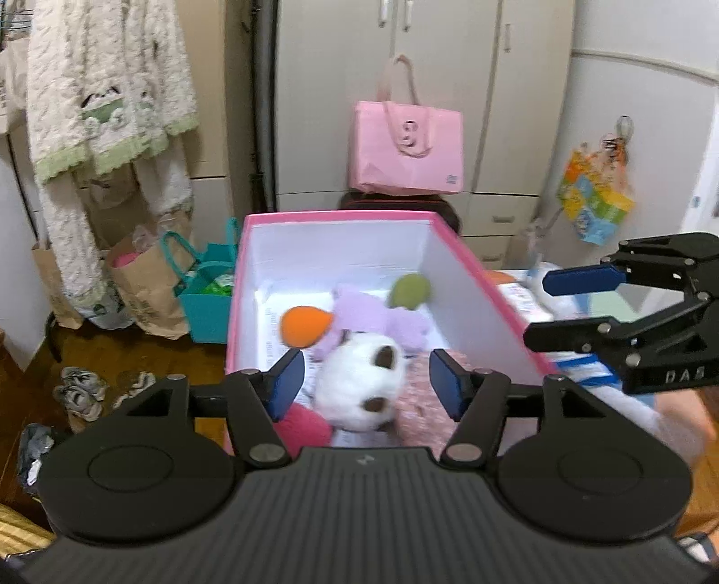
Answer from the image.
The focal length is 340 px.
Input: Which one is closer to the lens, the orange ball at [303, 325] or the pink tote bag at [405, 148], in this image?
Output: the orange ball
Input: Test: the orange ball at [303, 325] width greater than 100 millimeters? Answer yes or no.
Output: no
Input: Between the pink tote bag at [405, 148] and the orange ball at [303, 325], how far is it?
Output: 738 millimeters
